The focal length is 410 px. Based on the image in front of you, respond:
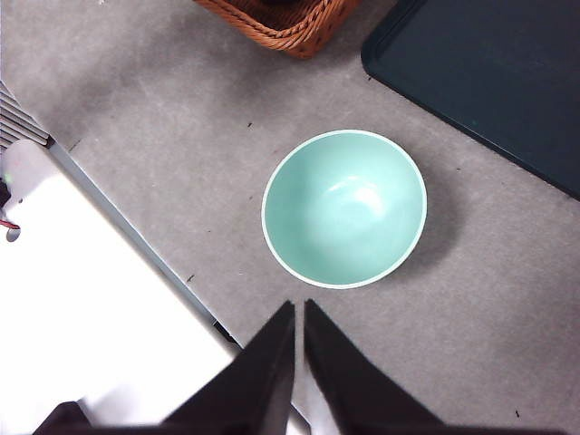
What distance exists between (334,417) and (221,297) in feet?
0.971

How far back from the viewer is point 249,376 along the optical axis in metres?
0.080

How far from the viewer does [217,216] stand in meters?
0.384

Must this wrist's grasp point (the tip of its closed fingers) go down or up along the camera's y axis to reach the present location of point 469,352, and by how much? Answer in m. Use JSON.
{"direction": "down", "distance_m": 0.068}

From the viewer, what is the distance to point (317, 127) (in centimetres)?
38.1

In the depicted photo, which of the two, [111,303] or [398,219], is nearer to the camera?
[398,219]

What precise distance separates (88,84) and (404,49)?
36.1 centimetres

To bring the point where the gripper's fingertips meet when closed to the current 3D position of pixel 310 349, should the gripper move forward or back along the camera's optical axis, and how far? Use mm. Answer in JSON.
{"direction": "back", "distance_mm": 24}

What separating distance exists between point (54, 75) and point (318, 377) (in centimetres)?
55.7

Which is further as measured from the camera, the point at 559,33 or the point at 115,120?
the point at 115,120

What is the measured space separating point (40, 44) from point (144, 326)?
0.413 metres

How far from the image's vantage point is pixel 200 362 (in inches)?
13.57

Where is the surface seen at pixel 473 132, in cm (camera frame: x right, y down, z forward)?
(14.3, -6.8, 33.2)

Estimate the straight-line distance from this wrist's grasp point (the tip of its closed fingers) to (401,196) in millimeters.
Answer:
208

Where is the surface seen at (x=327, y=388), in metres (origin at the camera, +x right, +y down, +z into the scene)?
(0.006, 0.033, 0.079)

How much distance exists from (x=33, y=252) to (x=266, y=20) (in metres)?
0.345

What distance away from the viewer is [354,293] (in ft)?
1.079

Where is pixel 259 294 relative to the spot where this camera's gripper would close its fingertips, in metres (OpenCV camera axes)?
(-0.033, 0.037, 0.227)

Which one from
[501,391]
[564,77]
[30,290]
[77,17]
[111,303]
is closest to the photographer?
[501,391]

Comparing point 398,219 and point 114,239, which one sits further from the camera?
point 114,239

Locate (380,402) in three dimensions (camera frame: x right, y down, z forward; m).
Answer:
(0.014, 0.032, 0.071)

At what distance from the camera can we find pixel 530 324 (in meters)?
0.286

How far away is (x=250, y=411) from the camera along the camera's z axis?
6.9cm

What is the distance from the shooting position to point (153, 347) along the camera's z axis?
36.1 centimetres

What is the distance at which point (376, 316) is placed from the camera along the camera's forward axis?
12.52 inches

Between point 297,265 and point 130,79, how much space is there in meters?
0.314

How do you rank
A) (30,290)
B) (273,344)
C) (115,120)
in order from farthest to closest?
1. (115,120)
2. (30,290)
3. (273,344)
